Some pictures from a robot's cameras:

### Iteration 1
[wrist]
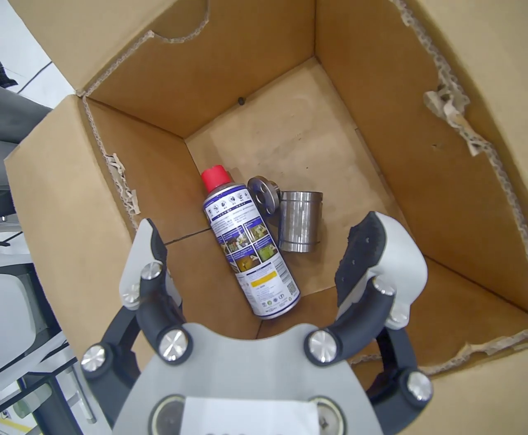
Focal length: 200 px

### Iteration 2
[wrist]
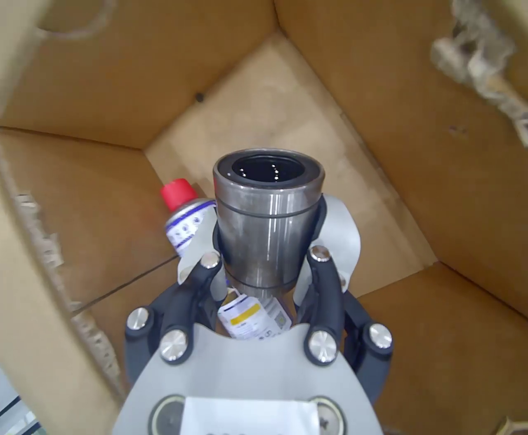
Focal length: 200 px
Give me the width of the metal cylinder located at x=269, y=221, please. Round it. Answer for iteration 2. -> 2 inches
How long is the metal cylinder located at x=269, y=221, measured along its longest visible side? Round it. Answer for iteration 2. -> 3 inches
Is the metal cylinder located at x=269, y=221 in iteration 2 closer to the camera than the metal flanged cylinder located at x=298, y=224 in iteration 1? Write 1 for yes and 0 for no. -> 1
